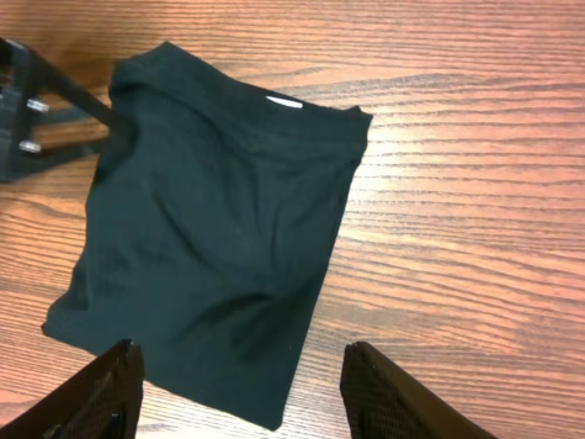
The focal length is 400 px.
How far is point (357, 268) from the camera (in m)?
0.29
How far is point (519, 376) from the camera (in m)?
0.27
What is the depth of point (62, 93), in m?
0.20
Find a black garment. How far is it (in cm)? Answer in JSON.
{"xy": [216, 205], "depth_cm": 30.4}
